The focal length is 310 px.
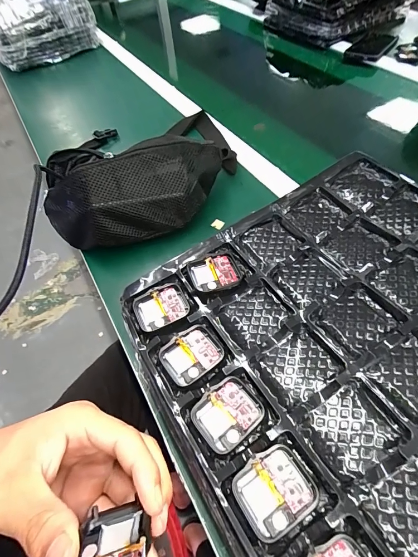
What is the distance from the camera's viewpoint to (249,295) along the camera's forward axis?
0.264m

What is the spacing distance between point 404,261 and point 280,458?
18.4 centimetres

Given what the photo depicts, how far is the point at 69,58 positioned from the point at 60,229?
2.311ft

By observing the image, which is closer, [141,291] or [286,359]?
[286,359]

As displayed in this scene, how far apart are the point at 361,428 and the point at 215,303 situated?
130mm

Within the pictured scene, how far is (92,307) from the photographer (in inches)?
49.03

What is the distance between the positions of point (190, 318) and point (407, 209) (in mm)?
224

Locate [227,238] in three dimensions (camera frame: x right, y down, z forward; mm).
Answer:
(17, -37, 291)

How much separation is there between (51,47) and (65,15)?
0.324 feet

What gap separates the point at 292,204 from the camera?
30.8cm

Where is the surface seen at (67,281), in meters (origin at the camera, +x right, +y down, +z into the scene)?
(-0.607, 0.013, 1.343)

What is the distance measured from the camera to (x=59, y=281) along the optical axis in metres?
1.343

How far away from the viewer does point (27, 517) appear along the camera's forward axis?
156 mm

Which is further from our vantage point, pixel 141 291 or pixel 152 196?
pixel 152 196

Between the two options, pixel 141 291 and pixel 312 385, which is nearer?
pixel 312 385

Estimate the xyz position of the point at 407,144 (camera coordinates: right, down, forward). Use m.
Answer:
(0.675, -0.457, 1.070)

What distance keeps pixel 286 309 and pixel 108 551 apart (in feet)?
0.603

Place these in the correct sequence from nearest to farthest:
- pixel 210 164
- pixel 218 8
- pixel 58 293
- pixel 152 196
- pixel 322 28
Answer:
pixel 152 196 → pixel 210 164 → pixel 322 28 → pixel 218 8 → pixel 58 293

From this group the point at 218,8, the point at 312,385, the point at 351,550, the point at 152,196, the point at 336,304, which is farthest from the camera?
the point at 218,8

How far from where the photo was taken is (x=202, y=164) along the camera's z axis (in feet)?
1.459

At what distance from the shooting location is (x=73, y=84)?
839 millimetres

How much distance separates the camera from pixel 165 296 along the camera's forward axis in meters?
0.270

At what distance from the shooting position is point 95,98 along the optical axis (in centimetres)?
82.9
